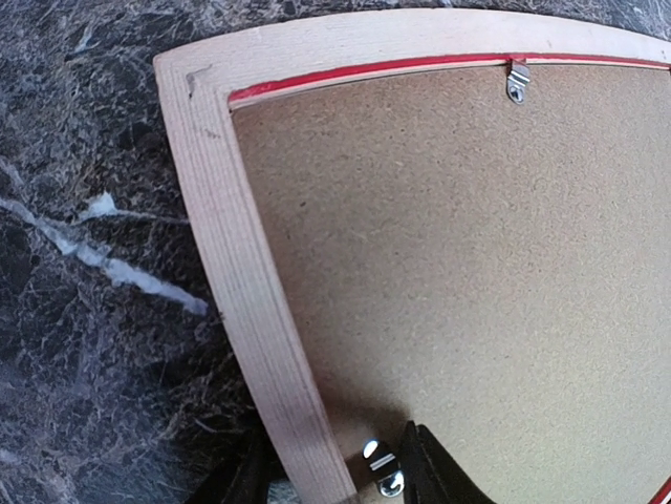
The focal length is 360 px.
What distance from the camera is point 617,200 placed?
115mm

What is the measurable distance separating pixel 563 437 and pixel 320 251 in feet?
0.416

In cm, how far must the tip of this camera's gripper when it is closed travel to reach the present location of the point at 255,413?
2.5

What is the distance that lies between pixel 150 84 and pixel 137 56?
12 mm

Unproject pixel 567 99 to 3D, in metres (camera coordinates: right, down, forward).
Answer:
(0.093, -0.059, 0.108)

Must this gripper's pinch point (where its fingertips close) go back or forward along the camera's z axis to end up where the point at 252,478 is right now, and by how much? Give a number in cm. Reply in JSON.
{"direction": "back", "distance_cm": 2.4}

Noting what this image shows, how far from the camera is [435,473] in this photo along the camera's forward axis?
6.6cm

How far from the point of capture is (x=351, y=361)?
93 mm

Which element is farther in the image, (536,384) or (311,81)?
(536,384)

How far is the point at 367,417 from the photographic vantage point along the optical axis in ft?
0.311

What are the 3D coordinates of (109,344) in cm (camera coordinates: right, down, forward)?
(-6.1, 2.6, 8.7)

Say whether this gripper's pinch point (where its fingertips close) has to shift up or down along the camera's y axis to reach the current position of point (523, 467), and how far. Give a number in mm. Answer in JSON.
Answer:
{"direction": "down", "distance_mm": 29}

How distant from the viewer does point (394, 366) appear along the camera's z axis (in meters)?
0.096

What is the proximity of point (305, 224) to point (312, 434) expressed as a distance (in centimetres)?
5.5

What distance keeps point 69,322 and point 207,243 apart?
0.168 ft

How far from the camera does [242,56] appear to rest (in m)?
0.081

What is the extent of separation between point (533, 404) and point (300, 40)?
0.457ft

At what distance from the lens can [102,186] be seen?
0.085 meters

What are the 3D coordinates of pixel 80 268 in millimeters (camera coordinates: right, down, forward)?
(-69, 4, 85)

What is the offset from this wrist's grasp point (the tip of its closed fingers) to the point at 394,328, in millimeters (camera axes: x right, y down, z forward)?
(16, -34, 3)

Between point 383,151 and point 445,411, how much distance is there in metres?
0.079

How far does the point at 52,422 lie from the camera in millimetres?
82

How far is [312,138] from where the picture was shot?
3.54 inches

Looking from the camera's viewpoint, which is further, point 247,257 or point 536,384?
point 536,384
